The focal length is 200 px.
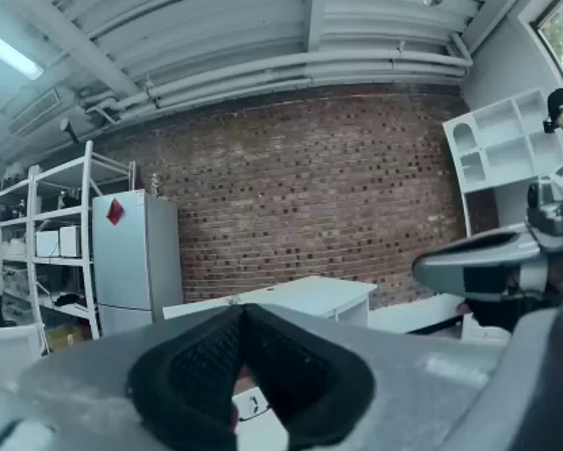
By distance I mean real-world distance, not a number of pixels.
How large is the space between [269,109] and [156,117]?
1.255m

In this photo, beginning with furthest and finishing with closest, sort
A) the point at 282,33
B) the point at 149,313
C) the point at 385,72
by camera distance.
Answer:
the point at 385,72, the point at 282,33, the point at 149,313

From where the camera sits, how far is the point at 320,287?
1.410m

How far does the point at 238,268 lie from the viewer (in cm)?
175.7

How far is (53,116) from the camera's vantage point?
1.203 metres

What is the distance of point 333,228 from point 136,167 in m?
2.022

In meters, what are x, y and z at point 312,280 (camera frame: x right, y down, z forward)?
(0.245, 0.424, 1.610)

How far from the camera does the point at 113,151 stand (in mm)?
1762

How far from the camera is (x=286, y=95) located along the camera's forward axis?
1.780 meters

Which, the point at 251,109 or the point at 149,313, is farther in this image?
the point at 251,109

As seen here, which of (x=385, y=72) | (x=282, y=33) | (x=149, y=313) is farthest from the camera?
(x=385, y=72)

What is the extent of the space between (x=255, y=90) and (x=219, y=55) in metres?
0.542

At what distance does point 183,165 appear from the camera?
1762 millimetres

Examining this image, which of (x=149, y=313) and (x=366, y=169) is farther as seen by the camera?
(x=366, y=169)

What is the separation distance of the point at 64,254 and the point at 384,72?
3.356 metres

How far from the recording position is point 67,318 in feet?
4.221

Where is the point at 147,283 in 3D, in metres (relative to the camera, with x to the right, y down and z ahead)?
(-0.863, 0.411, 1.161)

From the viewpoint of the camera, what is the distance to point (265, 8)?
1113 mm

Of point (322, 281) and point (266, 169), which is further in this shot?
point (266, 169)

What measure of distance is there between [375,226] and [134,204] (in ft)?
6.245

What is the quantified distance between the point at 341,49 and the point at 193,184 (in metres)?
1.933

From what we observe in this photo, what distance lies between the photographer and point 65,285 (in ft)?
5.279

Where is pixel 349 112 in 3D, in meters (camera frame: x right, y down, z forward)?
(0.684, -1.048, 1.782)
